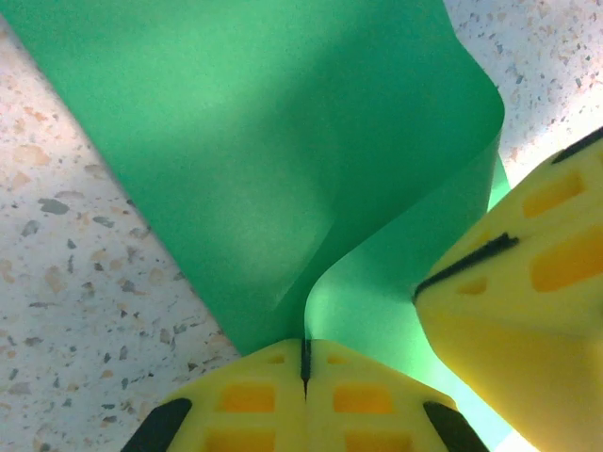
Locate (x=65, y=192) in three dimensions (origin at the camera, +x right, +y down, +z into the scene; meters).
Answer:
(-0.047, -0.007, 0.073)

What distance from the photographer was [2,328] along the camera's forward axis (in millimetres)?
72

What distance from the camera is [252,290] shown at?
8.8 cm

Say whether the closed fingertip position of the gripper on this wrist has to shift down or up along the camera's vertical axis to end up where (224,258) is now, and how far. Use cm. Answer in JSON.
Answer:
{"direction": "up", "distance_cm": 2.7}

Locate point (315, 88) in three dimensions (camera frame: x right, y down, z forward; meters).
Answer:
(0.003, -0.033, 0.088)

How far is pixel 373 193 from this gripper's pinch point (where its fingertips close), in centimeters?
4.6

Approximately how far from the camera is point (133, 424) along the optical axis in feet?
0.271

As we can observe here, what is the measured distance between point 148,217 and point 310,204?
0.037m

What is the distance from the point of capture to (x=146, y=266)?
8.0cm

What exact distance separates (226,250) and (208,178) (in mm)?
17

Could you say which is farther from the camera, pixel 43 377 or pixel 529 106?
pixel 529 106

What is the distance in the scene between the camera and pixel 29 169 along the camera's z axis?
0.071 metres

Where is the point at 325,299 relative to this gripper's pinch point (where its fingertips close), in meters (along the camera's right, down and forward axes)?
(0.005, -0.015, 0.001)

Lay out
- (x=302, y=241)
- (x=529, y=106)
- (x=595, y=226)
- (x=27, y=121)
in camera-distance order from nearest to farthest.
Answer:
(x=595, y=226) < (x=27, y=121) < (x=302, y=241) < (x=529, y=106)

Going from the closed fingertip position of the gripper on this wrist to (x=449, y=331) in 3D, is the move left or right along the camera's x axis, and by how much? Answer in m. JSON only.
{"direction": "right", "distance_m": 0.024}

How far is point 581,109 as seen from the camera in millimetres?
122

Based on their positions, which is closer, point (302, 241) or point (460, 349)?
point (460, 349)

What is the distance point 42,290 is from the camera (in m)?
0.074

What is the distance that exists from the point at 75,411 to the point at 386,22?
0.383ft

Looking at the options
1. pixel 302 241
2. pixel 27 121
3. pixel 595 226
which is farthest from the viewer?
pixel 302 241

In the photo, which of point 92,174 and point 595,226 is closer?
point 595,226

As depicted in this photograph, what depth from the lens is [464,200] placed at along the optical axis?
4.15 inches

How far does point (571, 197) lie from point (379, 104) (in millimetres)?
50

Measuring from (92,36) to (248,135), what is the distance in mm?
36

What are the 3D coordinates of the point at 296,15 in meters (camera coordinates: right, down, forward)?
(-0.001, -0.049, 0.085)

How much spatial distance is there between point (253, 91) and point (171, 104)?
0.061 feet

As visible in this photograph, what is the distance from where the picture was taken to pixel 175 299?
83 mm
